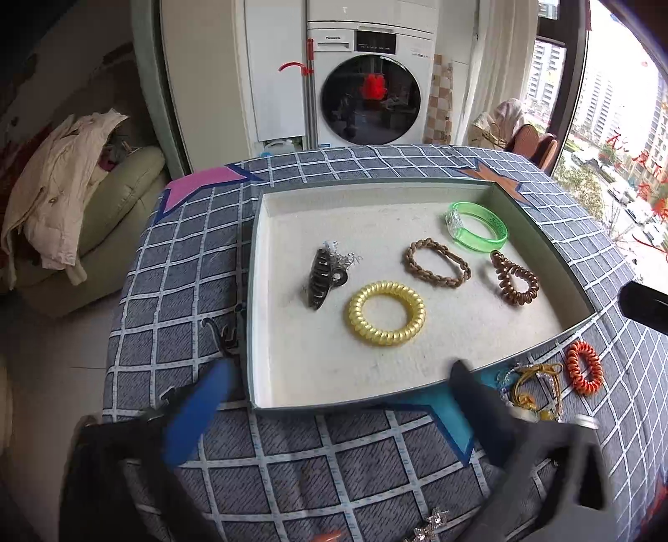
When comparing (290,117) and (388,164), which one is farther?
(290,117)

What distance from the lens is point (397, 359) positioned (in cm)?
16.8

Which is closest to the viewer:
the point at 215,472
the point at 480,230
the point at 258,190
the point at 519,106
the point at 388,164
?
the point at 215,472

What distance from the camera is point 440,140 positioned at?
1223 mm

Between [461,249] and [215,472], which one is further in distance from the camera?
[461,249]

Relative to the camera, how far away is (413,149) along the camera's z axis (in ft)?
1.30

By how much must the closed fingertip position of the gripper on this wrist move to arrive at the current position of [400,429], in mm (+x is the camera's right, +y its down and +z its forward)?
(40, 56, 10)

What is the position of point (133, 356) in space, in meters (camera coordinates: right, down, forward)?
(-0.176, 0.062, 0.166)

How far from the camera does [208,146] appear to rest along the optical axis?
78.9cm

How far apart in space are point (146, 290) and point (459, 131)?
1.65 m

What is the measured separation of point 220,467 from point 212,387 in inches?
3.45

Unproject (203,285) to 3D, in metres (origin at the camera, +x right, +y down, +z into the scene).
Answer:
(-0.121, 0.001, 0.213)

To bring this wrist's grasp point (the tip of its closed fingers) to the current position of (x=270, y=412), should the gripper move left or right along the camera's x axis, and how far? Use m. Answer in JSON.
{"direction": "left", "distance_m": 0.035}

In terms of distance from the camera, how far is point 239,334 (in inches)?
7.08

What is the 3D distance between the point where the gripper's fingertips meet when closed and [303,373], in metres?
0.05

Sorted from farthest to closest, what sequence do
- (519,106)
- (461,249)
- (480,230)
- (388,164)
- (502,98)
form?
(502,98)
(519,106)
(388,164)
(480,230)
(461,249)

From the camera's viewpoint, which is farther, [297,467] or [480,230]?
[480,230]

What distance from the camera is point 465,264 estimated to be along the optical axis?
212 millimetres

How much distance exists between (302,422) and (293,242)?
16.0 centimetres

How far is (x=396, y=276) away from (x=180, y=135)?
1002 mm

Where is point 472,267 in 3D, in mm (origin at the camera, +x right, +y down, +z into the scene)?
(129, -17, 220)

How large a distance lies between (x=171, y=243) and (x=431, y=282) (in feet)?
0.92

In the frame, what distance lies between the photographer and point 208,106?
0.67m

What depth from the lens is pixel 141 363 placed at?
164 mm

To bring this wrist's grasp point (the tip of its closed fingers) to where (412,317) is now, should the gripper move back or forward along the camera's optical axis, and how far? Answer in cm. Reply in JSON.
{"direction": "forward", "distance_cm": 5.3}

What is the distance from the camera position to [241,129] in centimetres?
77.3

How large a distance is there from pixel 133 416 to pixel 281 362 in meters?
0.13
